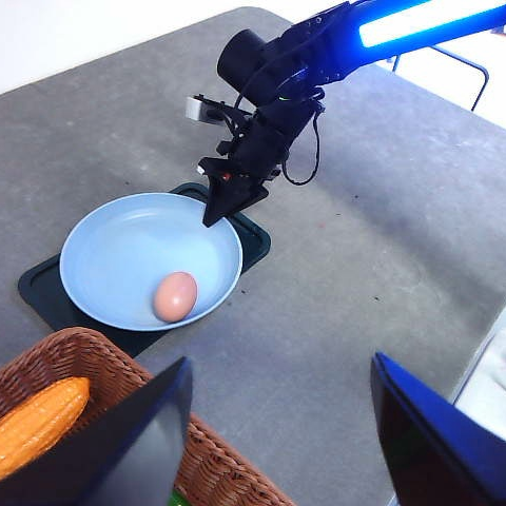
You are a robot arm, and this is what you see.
Question: Measuring sideways from the egg at pixel 175,295, which edge of the frame, right or left, could a ruler reach only in the longest distance?
Answer: right

Question: Because of the egg at pixel 175,295, which side of the frame is the safe lane, left or right?
Answer: right

